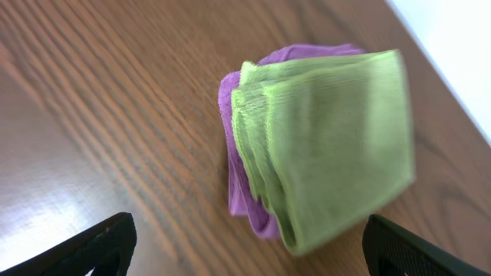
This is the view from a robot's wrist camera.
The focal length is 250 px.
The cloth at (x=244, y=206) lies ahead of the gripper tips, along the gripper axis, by 8.7 centimetres.
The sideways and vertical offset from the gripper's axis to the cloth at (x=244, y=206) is 0.2 centimetres left and 6.6 centimetres down.
